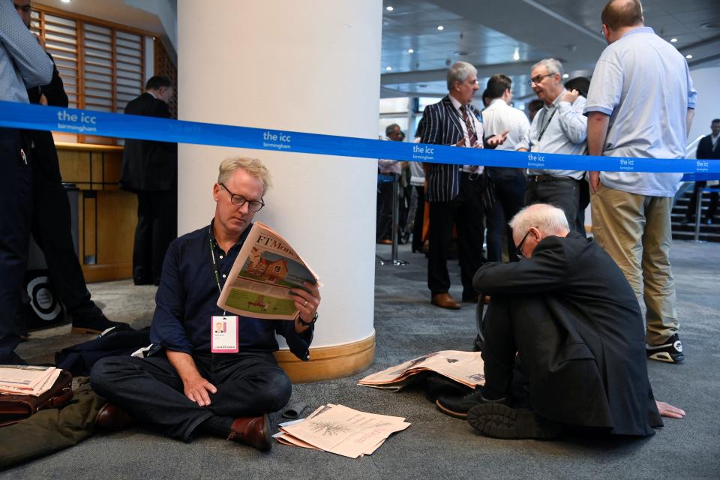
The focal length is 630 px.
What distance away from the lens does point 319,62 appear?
8.45 feet

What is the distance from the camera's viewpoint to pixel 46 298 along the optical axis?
3639mm

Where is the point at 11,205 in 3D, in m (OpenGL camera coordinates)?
(-1.47, 0.15, -2.64)

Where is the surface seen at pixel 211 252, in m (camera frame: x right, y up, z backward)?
(-0.55, -0.05, -2.30)

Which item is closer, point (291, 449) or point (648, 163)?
point (291, 449)

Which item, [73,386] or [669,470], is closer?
[669,470]

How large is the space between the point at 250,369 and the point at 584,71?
13.8 metres

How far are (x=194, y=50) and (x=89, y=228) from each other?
299 centimetres

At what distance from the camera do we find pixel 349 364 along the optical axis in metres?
2.80

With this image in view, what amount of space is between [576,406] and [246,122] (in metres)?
1.62

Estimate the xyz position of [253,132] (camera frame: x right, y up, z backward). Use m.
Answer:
(-0.39, 0.39, -2.26)

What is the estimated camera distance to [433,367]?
8.46 ft

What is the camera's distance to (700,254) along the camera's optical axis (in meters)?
8.71

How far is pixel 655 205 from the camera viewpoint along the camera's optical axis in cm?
315

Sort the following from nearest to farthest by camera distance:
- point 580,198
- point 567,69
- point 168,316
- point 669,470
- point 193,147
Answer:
1. point 669,470
2. point 168,316
3. point 193,147
4. point 580,198
5. point 567,69

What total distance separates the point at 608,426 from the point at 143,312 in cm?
300

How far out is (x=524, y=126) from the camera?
197 inches

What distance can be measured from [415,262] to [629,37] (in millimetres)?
4275

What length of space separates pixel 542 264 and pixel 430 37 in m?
11.5

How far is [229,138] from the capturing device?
2.21m

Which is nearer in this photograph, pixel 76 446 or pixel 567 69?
pixel 76 446

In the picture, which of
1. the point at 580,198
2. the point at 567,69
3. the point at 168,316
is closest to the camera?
the point at 168,316

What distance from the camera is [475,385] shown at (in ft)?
7.90
